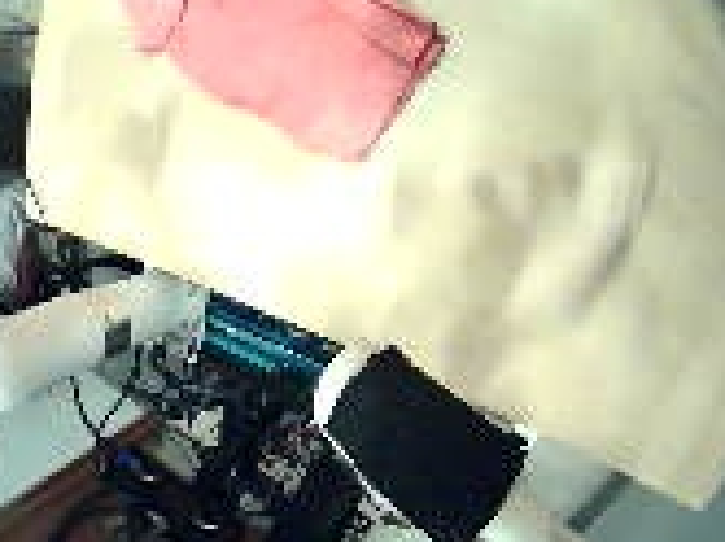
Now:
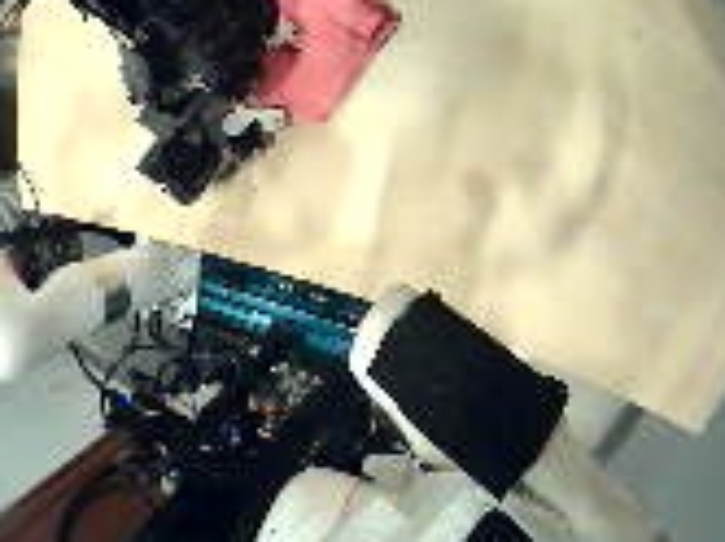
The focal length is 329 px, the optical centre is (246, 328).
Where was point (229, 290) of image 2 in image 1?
[235, 329]
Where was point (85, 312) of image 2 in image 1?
[85, 350]
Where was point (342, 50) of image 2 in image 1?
[383, 74]
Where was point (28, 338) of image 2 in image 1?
[27, 382]
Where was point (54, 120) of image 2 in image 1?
[65, 132]
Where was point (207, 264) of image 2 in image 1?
[214, 302]
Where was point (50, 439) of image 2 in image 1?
[47, 447]
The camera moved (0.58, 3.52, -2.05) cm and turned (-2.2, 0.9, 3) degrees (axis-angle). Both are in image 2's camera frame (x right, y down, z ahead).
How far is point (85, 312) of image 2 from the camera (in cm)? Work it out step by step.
Same point in image 1: (85, 350)
Lens distortion: too large to triangulate
Depth ≈ 37.3 cm
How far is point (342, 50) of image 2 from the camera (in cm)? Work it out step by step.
Same point in image 1: (383, 74)
Lens distortion: too large to triangulate
Depth ≈ 23.9 cm
